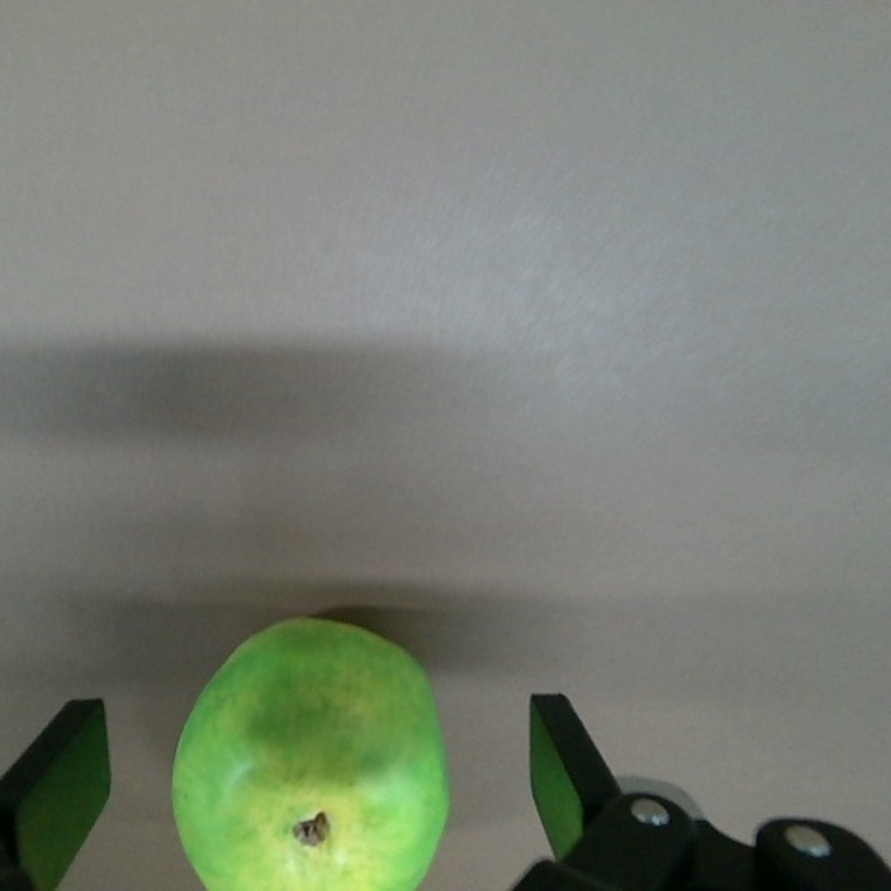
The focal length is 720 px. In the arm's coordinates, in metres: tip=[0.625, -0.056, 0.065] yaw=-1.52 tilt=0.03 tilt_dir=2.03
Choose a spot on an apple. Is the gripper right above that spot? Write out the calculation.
Apple: at (310, 771)
Where the gripper would land: (327, 665)
Error right in the picture ~ -0.003 m
Error up in the picture ~ -0.017 m
Picture right, in the arm's axes = (cos(yaw), sin(yaw)) = (cos(-1.52), sin(-1.52)) = (0.051, -0.999)
Picture up, in the arm's axes = (-sin(yaw), cos(yaw)) = (0.999, 0.051)
Move = error right * picture right + error up * picture up = -0.003 * (0.051, -0.999) + (-0.017) * (0.999, 0.051) = (-0.017, 0.002) m
Target = tip + move = (0.625, -0.056) + (-0.017, 0.002) = (0.608, -0.054) m
Distance to move = sqrt((-0.017)**2 + 0.002**2) = 0.017 m
Lined up (within 0.02 m)? 0.017 < 0.02, so yes
